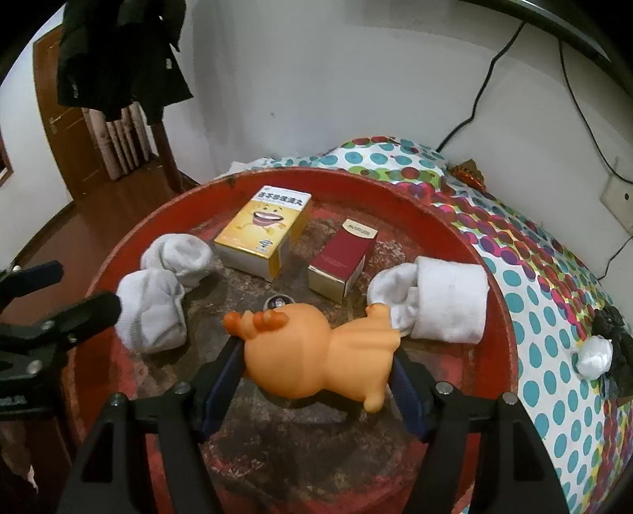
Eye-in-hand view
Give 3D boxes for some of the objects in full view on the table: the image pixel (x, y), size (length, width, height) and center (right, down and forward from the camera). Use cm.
- dark red box: [332, 273]; [6.1, 3.2, 2.8]; [2.2, 0.5, 18.6] cm
- yellow medicine box: [258, 240]; [8.4, 5.3, 3.0]; [-4.1, -2.2, 20.7] cm

